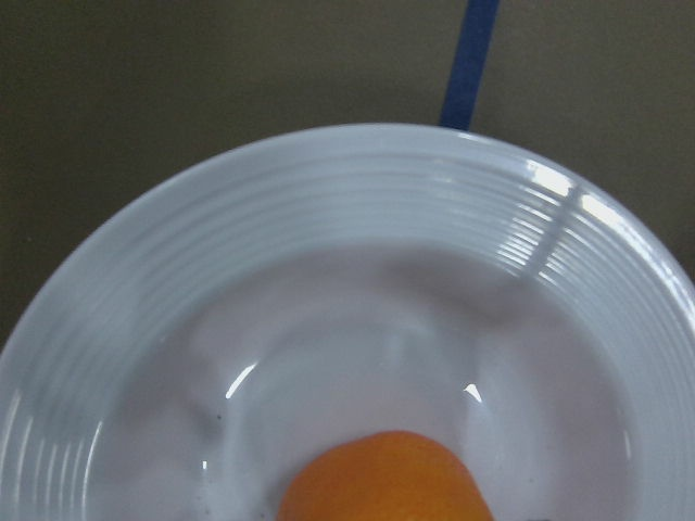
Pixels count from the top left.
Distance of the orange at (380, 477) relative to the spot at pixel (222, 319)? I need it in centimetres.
~6.1 cm
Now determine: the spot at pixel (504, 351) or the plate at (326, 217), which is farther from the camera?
the spot at pixel (504, 351)
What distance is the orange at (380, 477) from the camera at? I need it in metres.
~0.137 m
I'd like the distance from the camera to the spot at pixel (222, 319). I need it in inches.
~5.5 in
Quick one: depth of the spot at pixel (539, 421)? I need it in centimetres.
~16.2 cm
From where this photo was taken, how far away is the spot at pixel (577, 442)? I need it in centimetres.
~15.9 cm
